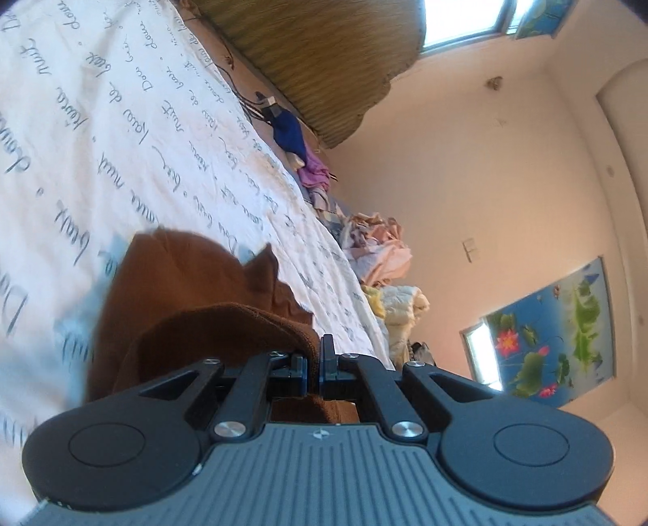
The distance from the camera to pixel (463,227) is 7 feet.
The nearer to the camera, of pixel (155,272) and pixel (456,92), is pixel (155,272).
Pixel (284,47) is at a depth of 3 feet.
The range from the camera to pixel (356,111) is 6 feet.
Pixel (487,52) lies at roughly 5 feet from the camera.
